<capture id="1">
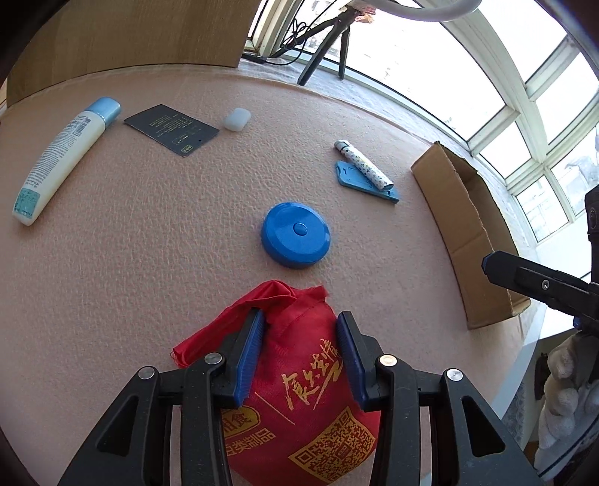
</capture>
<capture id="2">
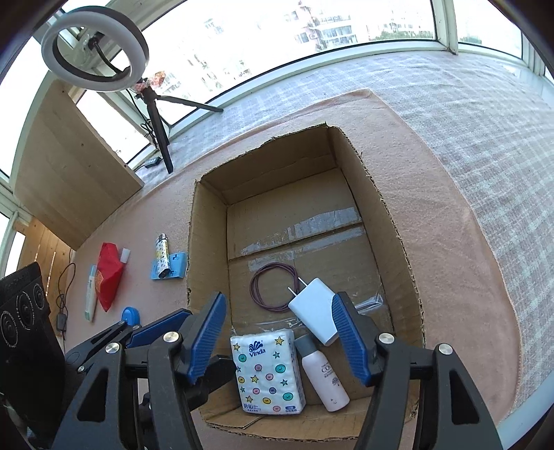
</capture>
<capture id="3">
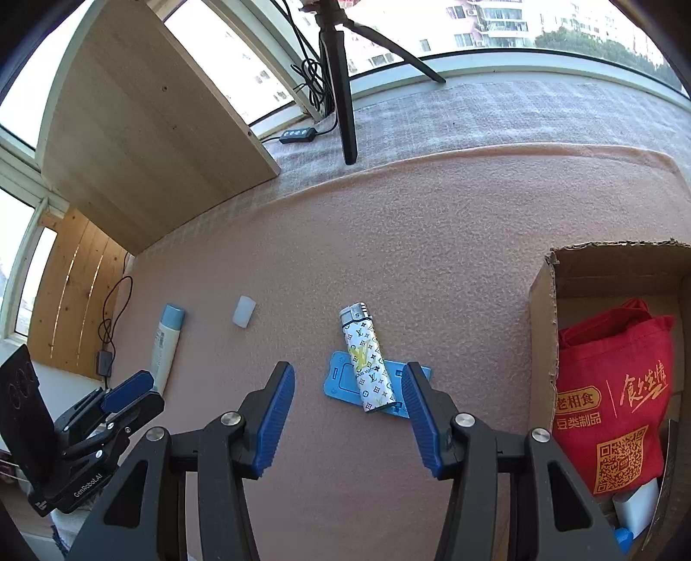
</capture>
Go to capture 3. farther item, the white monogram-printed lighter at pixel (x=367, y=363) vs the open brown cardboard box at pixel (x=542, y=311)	the white monogram-printed lighter
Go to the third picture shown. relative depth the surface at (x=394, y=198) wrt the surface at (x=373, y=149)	-3.8 cm
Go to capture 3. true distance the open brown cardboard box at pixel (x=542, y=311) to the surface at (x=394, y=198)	16.6 cm
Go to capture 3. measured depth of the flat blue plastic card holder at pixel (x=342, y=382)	19.6 cm
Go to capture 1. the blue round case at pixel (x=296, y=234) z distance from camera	15.7 cm
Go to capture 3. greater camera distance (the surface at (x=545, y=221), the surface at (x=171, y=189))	the surface at (x=171, y=189)
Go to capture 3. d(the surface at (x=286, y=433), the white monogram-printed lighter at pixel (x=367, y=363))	10.3 cm
